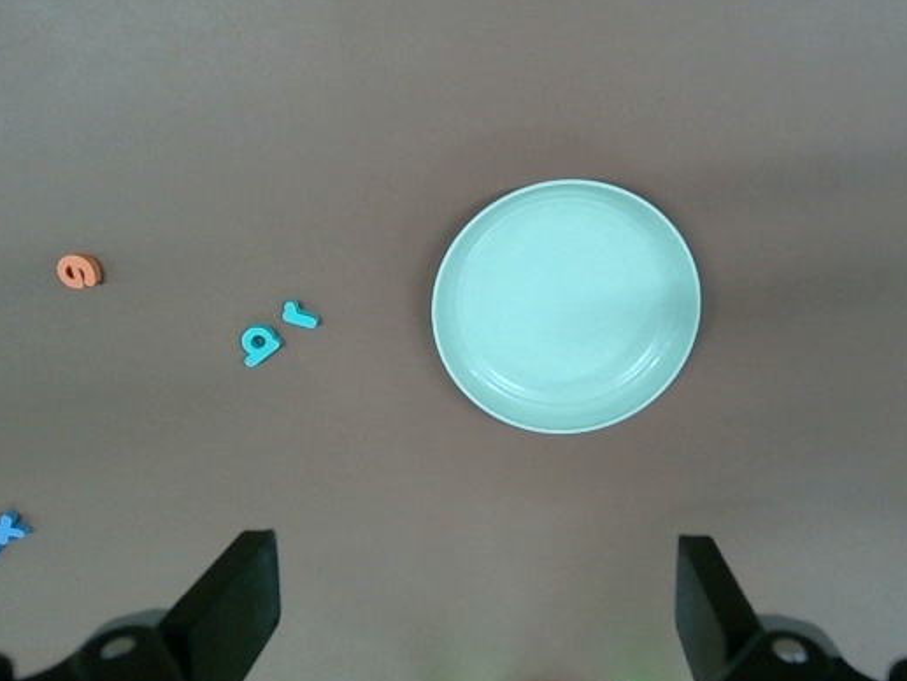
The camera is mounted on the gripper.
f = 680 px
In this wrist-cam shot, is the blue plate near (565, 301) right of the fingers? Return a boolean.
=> true
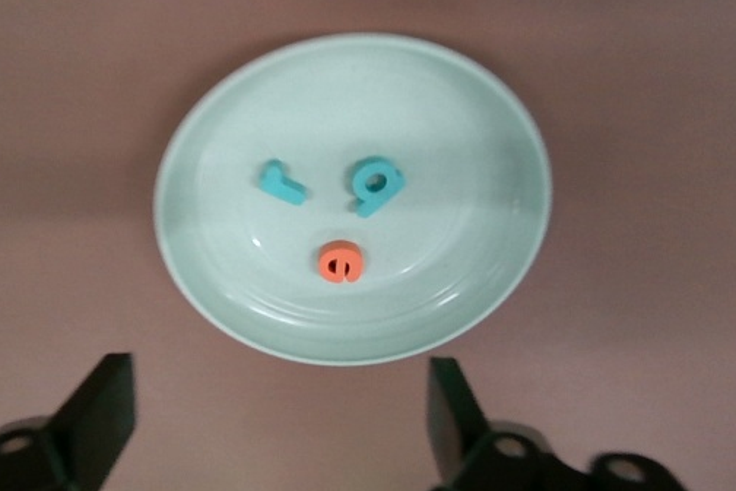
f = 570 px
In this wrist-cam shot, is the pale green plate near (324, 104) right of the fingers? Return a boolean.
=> true
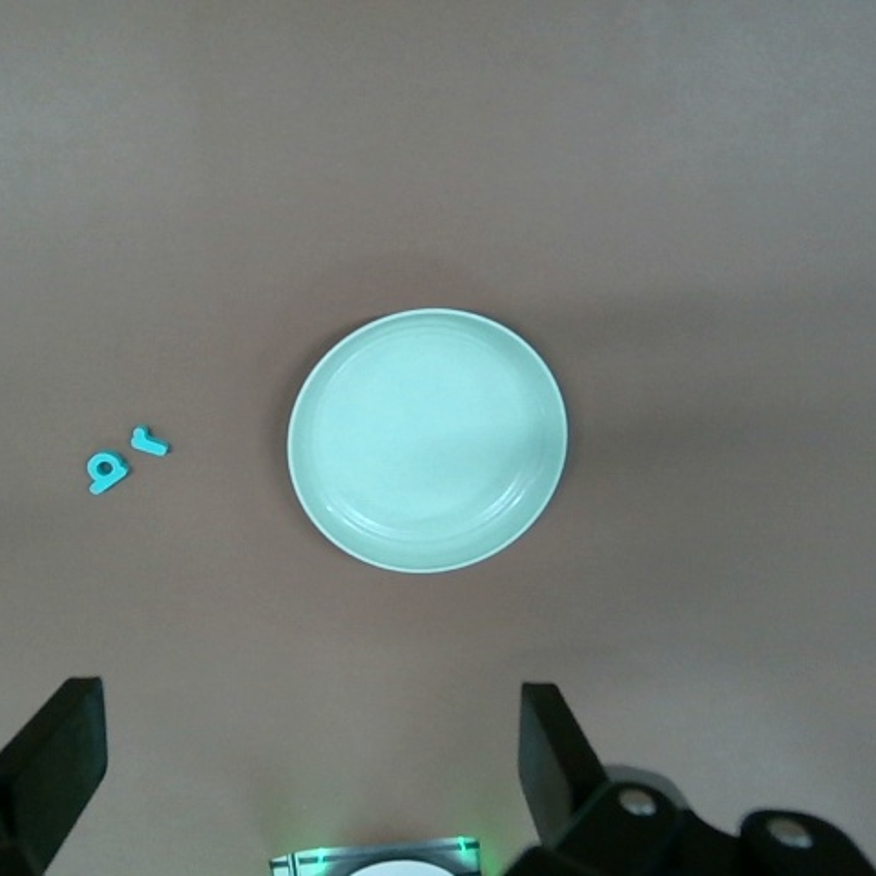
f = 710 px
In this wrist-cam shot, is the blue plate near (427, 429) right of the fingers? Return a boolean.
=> true
